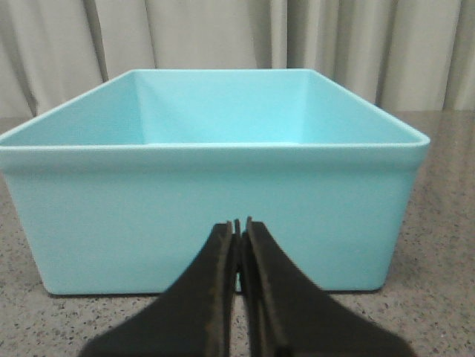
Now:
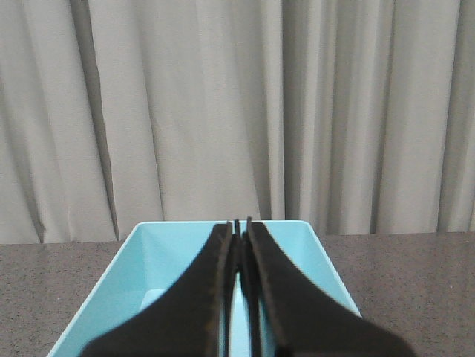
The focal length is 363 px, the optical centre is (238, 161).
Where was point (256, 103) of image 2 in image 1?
out of view
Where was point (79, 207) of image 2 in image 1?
[71, 77]
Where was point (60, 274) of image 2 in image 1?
hidden
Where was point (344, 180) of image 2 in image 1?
[351, 53]
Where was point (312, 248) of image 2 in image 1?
[315, 91]
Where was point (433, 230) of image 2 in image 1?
[440, 110]
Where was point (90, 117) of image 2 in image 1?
out of view
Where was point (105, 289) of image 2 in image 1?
[95, 105]
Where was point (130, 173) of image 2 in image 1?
[122, 39]
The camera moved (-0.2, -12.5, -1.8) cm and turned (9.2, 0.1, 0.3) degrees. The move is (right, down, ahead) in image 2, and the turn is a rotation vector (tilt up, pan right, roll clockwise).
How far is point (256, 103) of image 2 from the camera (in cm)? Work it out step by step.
In image 1: out of view, so can't triangulate
Depth by eye ≈ 66.4 cm
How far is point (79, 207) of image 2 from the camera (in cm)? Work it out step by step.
In image 1: (71, 77)
Lens distortion: small
Corrected for the turn = (71, 77) rotated by (-9.2, -0.1, -0.3) degrees = (74, 138)
Parallax in y = 138 − 207 = -69 px
Pixels from centre = 138 − 161 = -23 px
Depth = (focal length × move down − pixels from centre × move ahead) ÷ parallax = (363 × (-12.5) − (-23) × (-1.8)) ÷ (-69) = (-4537.5 − 41.4) ÷ (-69) = -4578.9 ÷ (-69) = 66.4 cm
